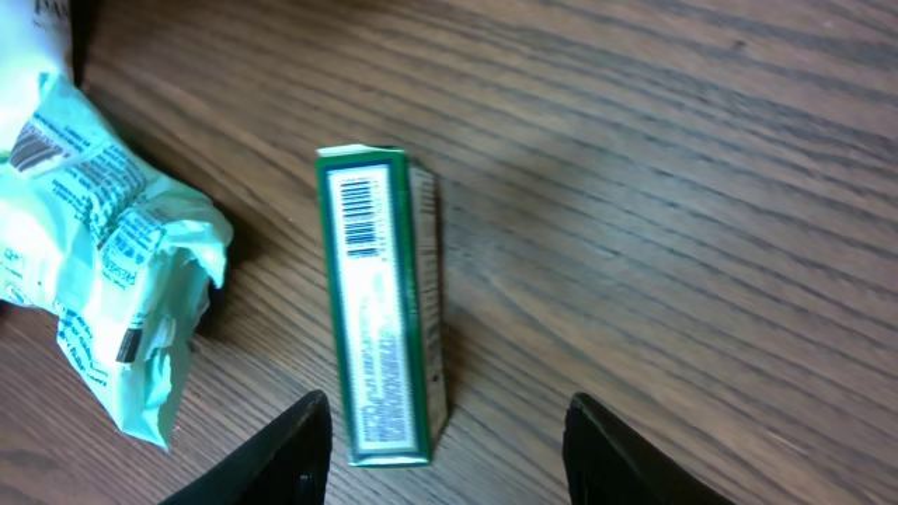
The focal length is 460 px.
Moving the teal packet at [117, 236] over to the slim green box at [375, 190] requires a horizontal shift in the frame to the right.
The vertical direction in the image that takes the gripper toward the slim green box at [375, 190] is up.
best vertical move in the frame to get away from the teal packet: down
